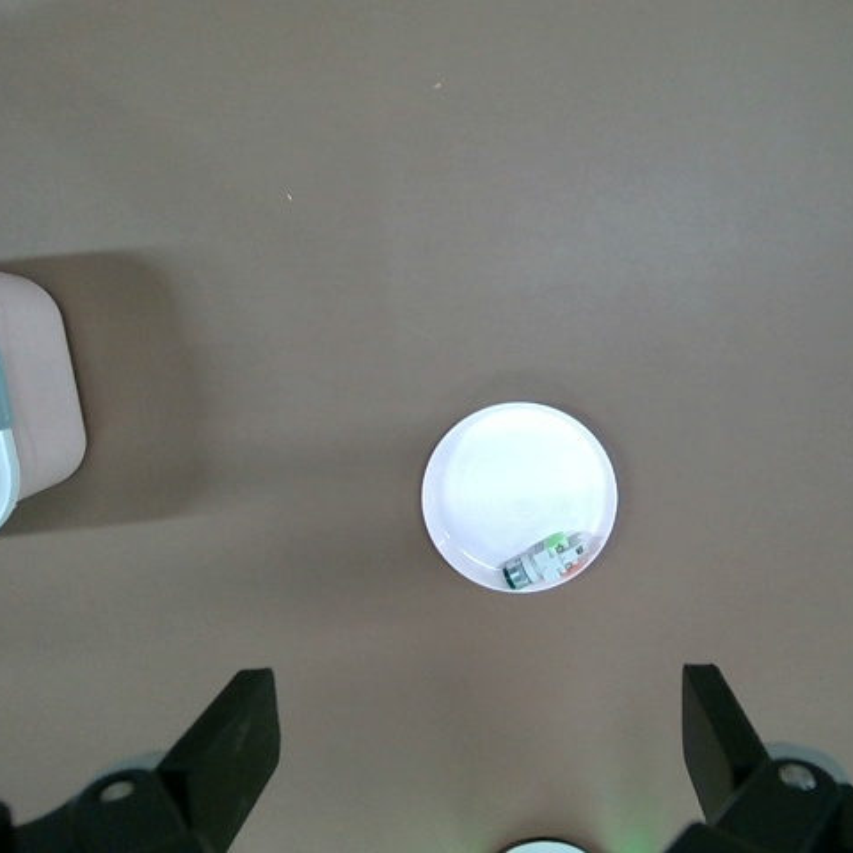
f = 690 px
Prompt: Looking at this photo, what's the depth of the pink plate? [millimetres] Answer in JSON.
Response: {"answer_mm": 661}

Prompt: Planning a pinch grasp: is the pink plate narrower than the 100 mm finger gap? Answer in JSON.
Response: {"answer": false}

